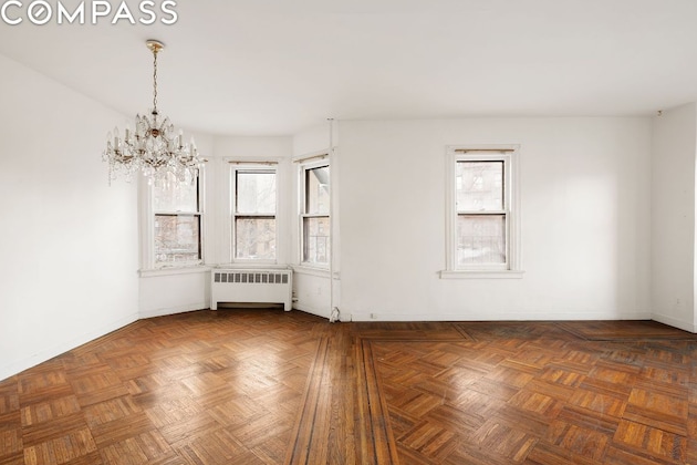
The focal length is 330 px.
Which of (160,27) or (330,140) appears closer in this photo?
(160,27)

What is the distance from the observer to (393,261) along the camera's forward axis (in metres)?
4.33

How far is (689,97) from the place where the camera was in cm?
365

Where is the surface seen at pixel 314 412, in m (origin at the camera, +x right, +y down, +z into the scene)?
(-0.23, 1.21, 2.24)

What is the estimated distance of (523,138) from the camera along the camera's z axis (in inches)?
170

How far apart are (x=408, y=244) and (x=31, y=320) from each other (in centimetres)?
390

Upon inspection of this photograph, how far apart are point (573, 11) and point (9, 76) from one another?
4315 mm

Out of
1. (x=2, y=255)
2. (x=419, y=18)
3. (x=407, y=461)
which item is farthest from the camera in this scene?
(x=2, y=255)

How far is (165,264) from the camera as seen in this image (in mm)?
4654

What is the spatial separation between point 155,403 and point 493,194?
426cm

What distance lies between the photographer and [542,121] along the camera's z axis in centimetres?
430

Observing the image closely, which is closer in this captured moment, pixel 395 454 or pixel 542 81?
pixel 395 454

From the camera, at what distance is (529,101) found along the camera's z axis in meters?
3.73

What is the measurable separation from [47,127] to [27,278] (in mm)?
1390

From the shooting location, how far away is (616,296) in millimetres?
4325

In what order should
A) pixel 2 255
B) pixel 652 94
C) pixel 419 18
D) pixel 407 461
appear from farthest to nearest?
pixel 652 94
pixel 2 255
pixel 419 18
pixel 407 461

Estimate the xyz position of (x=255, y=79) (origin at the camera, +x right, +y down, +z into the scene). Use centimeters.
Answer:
(-88, -144, 313)

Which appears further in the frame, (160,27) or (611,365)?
(611,365)

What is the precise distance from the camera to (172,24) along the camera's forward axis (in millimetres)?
2296

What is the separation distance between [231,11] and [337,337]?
10.3 feet

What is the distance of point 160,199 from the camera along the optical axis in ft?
15.3

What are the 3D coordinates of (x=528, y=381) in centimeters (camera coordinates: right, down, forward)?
(145, 120, 268)

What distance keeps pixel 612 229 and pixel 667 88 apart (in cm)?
171
